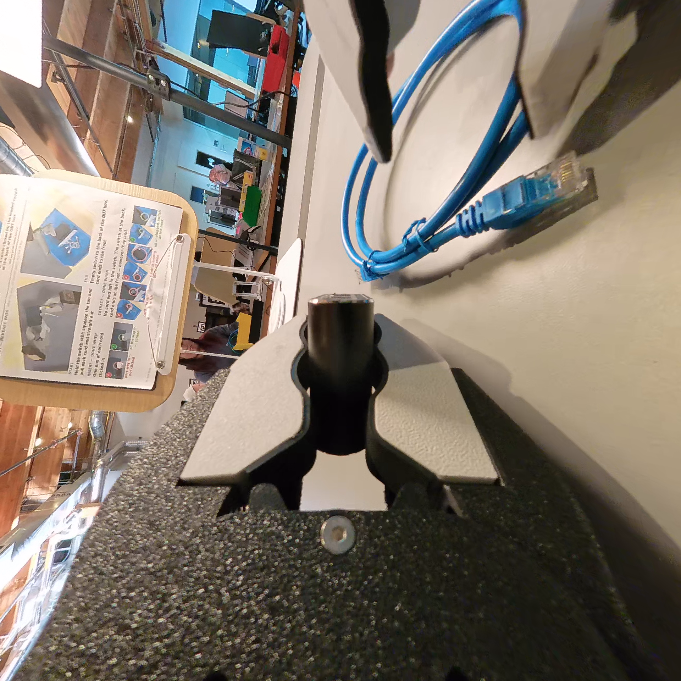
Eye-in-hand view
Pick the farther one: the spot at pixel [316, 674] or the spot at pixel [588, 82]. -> That's the spot at pixel [588, 82].
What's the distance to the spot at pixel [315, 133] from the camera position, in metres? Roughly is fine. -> 0.43 m.
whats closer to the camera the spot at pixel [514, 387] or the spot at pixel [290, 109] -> Should be the spot at pixel [514, 387].
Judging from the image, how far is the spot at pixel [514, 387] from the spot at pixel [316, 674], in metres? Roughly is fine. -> About 0.10 m apart.
